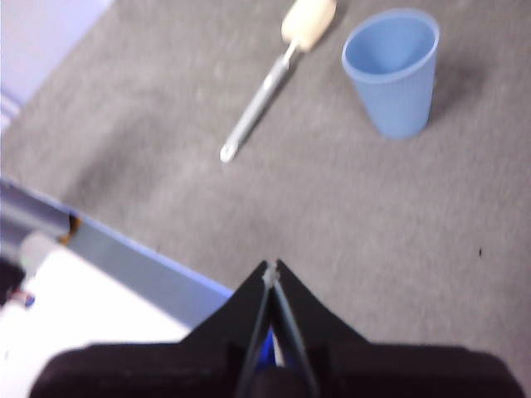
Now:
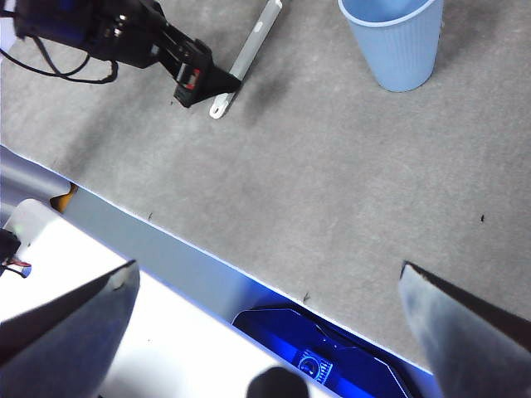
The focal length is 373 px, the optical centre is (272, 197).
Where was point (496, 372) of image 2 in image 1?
on the gripper
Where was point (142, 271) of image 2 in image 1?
[147, 304]
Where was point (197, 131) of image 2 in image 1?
[207, 171]
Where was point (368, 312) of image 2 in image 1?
hidden
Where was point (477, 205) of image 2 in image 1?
[474, 240]
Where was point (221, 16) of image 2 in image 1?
[234, 73]
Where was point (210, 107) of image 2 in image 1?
[221, 149]
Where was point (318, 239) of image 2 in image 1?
[323, 272]
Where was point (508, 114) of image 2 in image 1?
[498, 158]
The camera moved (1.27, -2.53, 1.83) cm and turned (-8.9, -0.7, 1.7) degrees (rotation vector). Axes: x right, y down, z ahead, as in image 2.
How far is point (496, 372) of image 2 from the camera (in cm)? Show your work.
Same point in image 1: it moves with the camera, so can't triangulate
Depth ~ 8.6 cm
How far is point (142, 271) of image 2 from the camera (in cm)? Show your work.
Same point in image 1: (147, 304)
Lens distortion: small
Without the rotation = (147, 304) rotated by (8.9, 0.7, -1.7) degrees = (158, 247)
Parallax in y = 247 - 271 = -24 px
Pixels from centre = 247 - 197 = 50 px
Depth = (focal length * move down - pixels from centre * move ahead) / parallax = (373 * (-2.53) - 50 * 1.83) / (-24) = (-943.69 - 91.5) / (-24) = -1035.19 / (-24) = 43.1 cm
